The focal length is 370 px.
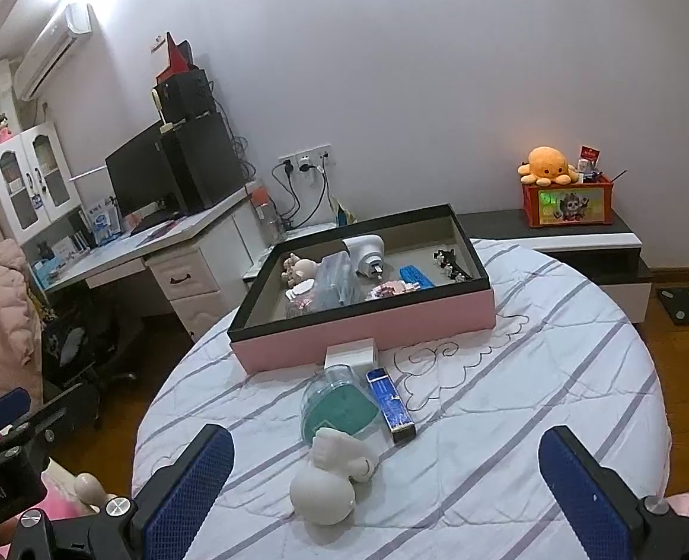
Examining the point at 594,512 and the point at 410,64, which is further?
the point at 410,64

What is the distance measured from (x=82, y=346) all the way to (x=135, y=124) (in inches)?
46.84

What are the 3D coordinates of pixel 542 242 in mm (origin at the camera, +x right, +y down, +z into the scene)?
(640, -137, 1064)

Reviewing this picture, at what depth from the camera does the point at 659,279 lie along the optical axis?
1.24 meters

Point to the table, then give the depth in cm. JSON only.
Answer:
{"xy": [510, 453], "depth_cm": 21.9}

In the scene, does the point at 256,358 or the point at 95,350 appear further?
the point at 95,350

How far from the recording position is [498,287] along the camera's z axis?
399 millimetres

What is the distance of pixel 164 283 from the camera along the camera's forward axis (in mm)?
1343

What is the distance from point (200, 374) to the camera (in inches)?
16.73

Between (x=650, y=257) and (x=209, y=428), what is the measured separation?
5.942 feet

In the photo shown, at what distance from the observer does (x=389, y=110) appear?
1.32m

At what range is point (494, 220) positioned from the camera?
1.30 metres

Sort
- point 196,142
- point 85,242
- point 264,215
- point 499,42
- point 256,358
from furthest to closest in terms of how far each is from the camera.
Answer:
1. point 85,242
2. point 264,215
3. point 196,142
4. point 499,42
5. point 256,358

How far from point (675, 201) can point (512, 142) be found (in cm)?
80.3

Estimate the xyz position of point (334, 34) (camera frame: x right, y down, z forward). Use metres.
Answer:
(-0.068, -0.968, 1.201)

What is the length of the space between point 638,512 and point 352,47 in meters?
1.51

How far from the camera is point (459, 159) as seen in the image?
1.34m

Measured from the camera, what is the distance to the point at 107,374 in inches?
71.23
